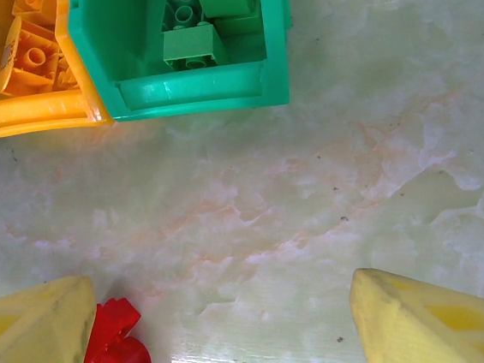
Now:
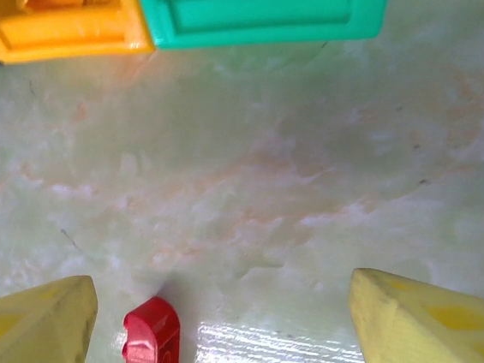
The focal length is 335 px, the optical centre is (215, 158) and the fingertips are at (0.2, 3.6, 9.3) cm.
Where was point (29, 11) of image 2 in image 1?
[8, 94]
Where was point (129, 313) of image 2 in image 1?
[101, 353]
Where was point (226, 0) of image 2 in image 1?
[166, 81]
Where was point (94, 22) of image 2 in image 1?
[61, 103]
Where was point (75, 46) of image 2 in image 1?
[47, 122]
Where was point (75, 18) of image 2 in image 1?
[45, 100]
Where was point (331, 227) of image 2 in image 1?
[272, 262]
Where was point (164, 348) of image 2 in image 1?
out of view
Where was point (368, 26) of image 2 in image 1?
[278, 97]
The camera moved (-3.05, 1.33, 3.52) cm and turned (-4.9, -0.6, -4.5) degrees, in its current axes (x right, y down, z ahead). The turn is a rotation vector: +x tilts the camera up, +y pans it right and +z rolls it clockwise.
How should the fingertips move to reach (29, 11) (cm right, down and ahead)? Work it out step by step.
In image 1: (8, 94)
Lens distortion: small
Without the rotation = (8, 94) rotated by (4.9, 0.6, 4.5) degrees = (15, 48)
Disparity in y = 48 − 11 = 37 px
Pixels from centre = 48 − 158 = -110 px
Depth = (focal length × move down − pixels from centre × move ahead) ÷ disparity = (335 × 1.33 − (-110) × 3.52) ÷ 37 = (445.55 − (-387.2)) ÷ 37 = 832.75 ÷ 37 = 22.5 cm
Right of the camera ≈ -12.7 cm
Down from the camera ≈ -10.0 cm
From the fingertips = (right, down, depth) − fingertips = (-12.7, -10.0, 22.5) − (0.2, 3.6, 9.3) = (-12.9, -13.6, 13.2) cm
Would closing now pinch that exact spot? no
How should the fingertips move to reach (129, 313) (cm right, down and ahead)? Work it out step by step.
In image 1: (101, 353)
Lens distortion: small
Without the rotation = (101, 353) rotated by (4.9, 0.6, 4.5) degrees = (97, 307)
Disparity in x = 97 − 129 = -32 px
Pixels from centre = 97 − 215 = -118 px
Depth = (focal length × move right − pixels from centre × move ahead) ÷ disparity = (335 × (-3.05) − (-118) × 3.52) ÷ (-32) = (-1021.75 − (-415.36)) ÷ (-32) = -606.39 ÷ (-32) = 18.9 cm
Right of the camera ≈ -4.9 cm
Down from the camera ≈ 8.9 cm
From the fingertips = (right, down, depth) − fingertips = (-4.9, 8.9, 18.9) − (0.2, 3.6, 9.3) = (-5.1, 5.3, 9.6) cm
Would closing now pinch that exact spot? no
